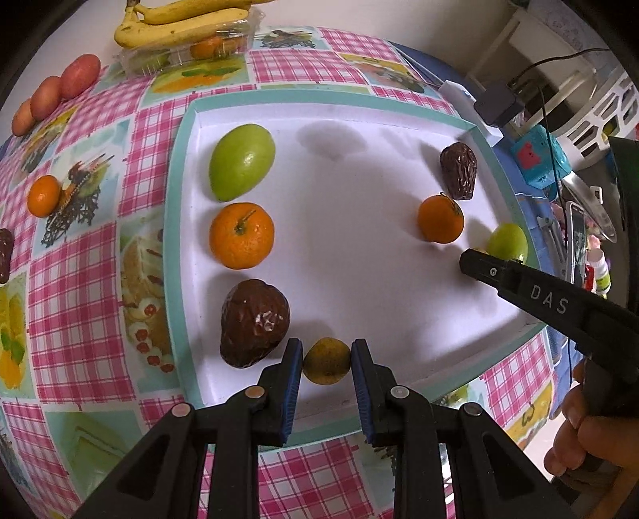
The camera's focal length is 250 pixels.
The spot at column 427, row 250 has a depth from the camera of 6.7 inches.
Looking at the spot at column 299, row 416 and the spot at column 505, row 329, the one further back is the spot at column 505, row 329.
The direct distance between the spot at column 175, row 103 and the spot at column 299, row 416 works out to 10.8 inches.
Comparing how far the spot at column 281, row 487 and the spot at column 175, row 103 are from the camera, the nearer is the spot at column 281, row 487.
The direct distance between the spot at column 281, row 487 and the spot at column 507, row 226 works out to 10.2 inches.
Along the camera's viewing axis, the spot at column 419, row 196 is 7.1 inches out.
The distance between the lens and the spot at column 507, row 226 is 6.5 inches.
